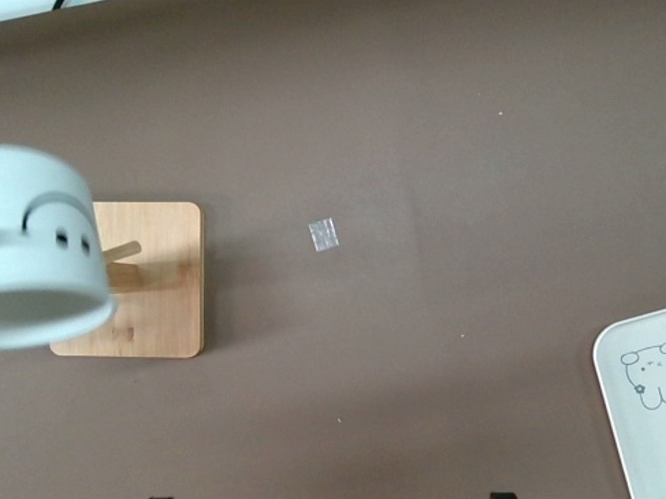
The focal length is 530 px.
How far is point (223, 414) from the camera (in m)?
0.55
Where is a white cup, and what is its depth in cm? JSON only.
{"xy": [17, 274], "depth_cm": 26.1}
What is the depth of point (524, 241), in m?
0.54
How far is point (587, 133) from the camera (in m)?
0.53
